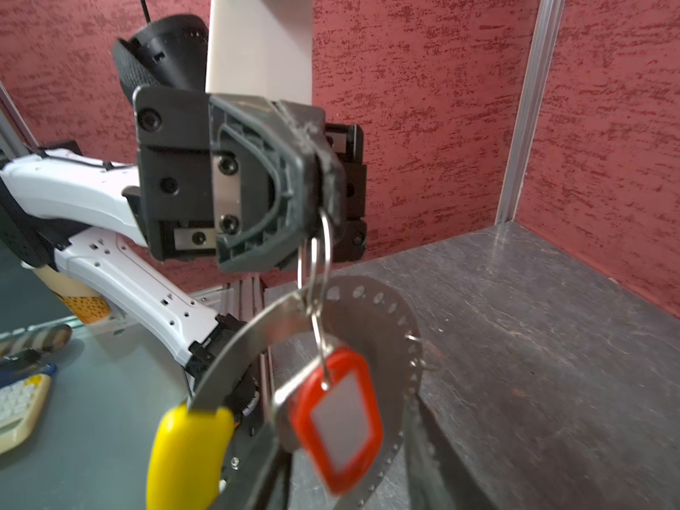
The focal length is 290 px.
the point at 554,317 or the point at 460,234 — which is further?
the point at 460,234

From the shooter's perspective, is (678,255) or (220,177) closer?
(220,177)

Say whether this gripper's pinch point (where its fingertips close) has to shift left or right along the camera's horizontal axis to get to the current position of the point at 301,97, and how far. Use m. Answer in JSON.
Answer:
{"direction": "left", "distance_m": 0.019}

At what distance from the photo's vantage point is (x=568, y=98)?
0.61m

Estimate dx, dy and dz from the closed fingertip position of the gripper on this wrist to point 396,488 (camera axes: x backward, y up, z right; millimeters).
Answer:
(-262, -220, 69)

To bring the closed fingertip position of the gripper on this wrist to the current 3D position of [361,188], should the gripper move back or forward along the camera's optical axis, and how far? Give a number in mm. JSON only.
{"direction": "forward", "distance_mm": 65}

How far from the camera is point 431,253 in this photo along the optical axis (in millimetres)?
729

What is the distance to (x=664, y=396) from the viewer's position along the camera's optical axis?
15.92 inches

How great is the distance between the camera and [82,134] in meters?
0.49

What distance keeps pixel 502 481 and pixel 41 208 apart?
0.60 m

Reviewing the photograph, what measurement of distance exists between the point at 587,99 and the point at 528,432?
615 millimetres

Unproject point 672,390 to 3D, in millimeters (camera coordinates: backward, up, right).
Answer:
(-408, -183, 480)

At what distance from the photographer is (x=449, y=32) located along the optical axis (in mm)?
570

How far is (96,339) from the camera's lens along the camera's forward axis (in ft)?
1.99

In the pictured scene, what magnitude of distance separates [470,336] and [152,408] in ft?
1.80

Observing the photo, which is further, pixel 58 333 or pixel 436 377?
pixel 58 333

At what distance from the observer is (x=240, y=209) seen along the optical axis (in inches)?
4.46

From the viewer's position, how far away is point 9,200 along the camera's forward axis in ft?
0.98

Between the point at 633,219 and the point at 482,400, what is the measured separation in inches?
18.37

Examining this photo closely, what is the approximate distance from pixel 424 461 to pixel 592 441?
1.519ft

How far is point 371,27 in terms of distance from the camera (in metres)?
0.53

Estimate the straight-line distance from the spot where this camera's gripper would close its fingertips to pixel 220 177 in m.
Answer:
0.09

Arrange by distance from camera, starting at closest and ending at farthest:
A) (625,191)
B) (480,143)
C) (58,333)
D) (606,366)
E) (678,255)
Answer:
(606,366), (678,255), (625,191), (58,333), (480,143)

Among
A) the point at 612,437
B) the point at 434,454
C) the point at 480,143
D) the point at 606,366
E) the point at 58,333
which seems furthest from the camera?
the point at 480,143

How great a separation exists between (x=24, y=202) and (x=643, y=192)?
92.5cm

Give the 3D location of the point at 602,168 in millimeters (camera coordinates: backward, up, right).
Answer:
(-581, 168, 544)

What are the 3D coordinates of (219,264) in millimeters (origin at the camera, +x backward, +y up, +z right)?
(-112, -3, -47)
